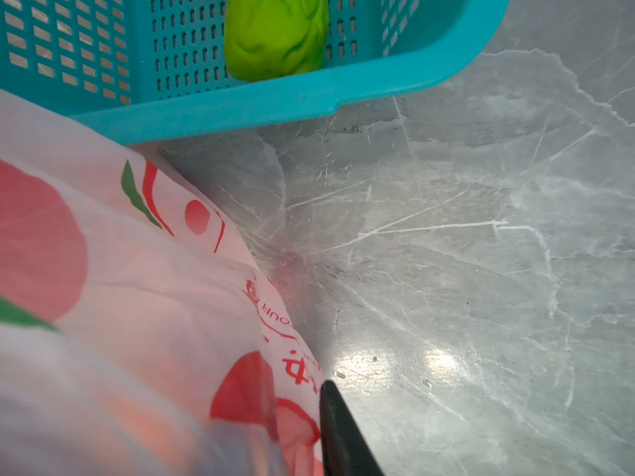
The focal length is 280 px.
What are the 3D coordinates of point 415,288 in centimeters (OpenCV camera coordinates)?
(7.2, 3.5, 22.1)

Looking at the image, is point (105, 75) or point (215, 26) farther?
point (215, 26)

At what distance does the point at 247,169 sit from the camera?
226 mm

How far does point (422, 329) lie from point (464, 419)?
7.0 cm

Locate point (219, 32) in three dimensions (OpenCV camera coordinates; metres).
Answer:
(-0.079, -0.154, 0.216)

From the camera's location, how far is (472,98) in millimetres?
207

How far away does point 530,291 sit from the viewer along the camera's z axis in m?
0.214

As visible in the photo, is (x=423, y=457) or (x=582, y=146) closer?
(x=582, y=146)

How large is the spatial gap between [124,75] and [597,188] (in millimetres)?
350

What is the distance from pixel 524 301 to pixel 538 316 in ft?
0.044

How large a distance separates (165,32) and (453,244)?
10.98 inches

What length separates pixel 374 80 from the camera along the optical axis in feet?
0.367

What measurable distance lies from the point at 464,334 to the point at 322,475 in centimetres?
15.3

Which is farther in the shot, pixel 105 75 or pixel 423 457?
pixel 423 457

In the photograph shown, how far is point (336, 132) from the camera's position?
0.713ft

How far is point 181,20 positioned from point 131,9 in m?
0.045

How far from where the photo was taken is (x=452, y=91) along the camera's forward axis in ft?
0.681

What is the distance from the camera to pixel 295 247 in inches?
8.96

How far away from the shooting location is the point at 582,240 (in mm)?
208

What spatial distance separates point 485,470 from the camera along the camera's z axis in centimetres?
22.7

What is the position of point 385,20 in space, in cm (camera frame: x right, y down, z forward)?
(4.3, -13.2, 18.8)
